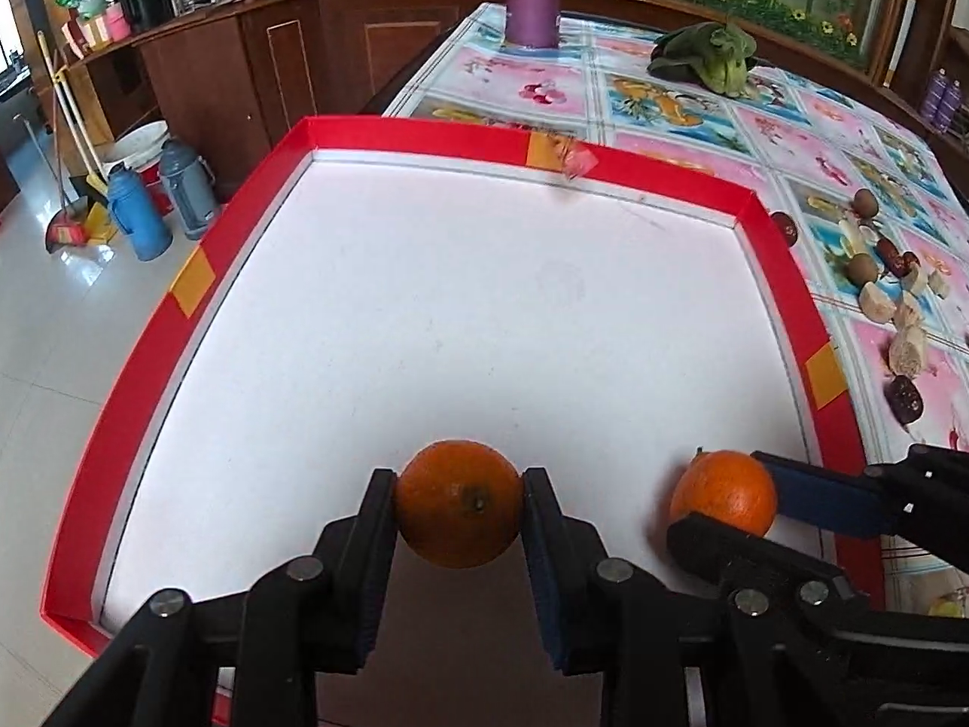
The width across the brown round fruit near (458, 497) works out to 3.1 centimeters.
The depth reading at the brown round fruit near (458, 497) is 10.3 centimeters.
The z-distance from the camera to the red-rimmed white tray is 18.1 centimeters.
